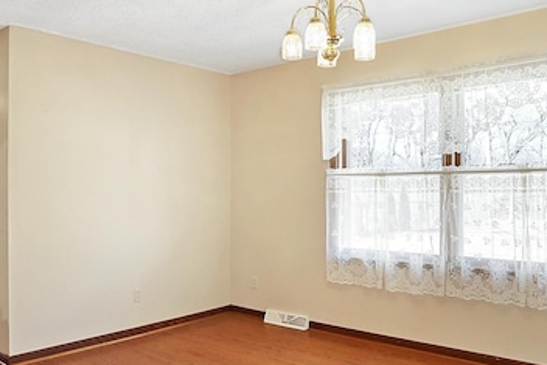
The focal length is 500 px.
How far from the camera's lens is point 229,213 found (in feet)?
18.4

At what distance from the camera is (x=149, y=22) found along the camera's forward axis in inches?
150

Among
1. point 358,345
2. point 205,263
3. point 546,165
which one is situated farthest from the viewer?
point 205,263

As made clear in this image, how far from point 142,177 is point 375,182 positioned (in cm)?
213

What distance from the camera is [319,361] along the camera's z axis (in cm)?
398

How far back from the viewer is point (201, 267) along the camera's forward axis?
5.27 meters

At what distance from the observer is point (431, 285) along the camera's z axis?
4.21m

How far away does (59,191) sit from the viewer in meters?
3.93

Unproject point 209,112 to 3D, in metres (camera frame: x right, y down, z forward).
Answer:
(-0.72, -0.76, 5.41)

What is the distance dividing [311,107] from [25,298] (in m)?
3.10

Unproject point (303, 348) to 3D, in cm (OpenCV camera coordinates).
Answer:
(24, 142, 429)

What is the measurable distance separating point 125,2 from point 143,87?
54.4 inches

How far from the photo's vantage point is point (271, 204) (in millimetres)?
5275

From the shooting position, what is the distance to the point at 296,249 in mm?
5059

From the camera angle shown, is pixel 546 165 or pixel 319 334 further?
pixel 319 334

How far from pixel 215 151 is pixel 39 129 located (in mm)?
2065

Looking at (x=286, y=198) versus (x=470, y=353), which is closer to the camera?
(x=470, y=353)

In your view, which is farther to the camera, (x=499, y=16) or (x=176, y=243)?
(x=176, y=243)

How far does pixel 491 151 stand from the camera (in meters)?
3.96

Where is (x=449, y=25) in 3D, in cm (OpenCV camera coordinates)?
(136, -123, 418)

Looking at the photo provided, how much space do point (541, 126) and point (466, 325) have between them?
5.18ft

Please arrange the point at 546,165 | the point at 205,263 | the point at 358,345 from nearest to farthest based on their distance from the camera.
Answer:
1. the point at 546,165
2. the point at 358,345
3. the point at 205,263

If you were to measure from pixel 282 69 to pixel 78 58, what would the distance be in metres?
2.06
